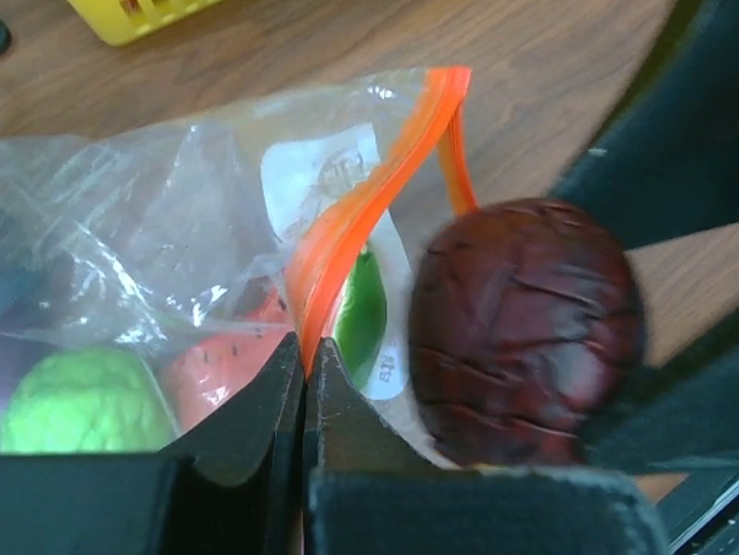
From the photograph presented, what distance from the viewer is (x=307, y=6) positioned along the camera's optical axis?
1.092 ft

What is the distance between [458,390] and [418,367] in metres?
0.014

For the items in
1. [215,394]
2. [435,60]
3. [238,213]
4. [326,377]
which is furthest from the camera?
[435,60]

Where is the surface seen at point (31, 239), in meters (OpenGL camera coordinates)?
(-0.173, 0.019, -0.279)

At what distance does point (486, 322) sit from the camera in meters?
0.128

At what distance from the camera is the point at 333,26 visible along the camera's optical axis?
33.5 centimetres

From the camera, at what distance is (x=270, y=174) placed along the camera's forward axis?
0.941ft

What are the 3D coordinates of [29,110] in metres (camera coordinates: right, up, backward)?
(-0.188, 0.092, -0.297)

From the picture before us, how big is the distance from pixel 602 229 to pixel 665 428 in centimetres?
5.0

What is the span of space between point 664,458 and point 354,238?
79 millimetres

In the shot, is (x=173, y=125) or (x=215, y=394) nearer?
(x=215, y=394)

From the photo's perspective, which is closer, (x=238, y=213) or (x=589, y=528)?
(x=589, y=528)

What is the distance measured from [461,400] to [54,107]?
28.6 cm

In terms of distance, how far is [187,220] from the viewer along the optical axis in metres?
0.289

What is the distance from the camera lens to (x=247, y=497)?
0.047 metres

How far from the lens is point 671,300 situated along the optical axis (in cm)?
37.3

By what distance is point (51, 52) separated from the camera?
11.85 inches

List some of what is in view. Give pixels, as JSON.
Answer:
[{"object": "red-orange zipper", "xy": [370, 206]}, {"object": "clear zip-top bag", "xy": [160, 213]}]
